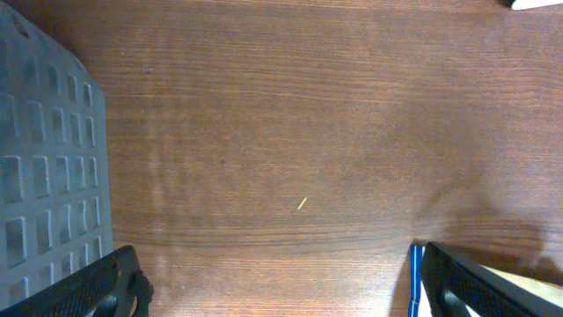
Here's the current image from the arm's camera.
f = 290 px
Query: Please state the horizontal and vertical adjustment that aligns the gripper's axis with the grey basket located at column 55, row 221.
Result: Shift 17.3 cm to the left and 6.6 cm down.
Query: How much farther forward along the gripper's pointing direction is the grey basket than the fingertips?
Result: About 10.2 cm along the axis.
